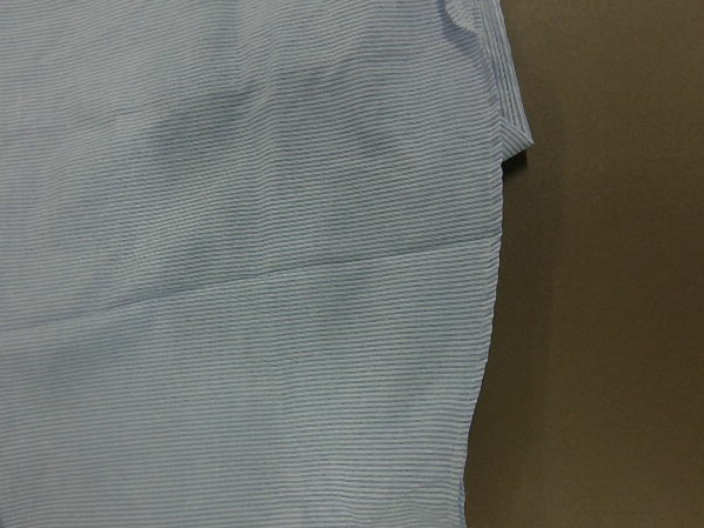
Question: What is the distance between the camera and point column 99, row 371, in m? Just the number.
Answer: 0.306

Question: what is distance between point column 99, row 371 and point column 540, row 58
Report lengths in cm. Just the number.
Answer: 29.5

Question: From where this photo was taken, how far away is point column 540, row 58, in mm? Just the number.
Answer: 286

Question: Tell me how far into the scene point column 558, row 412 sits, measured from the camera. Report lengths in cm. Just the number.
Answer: 27.2

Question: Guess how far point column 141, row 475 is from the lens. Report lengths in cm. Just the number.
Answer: 29.4

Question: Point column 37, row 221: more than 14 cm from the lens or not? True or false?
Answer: true

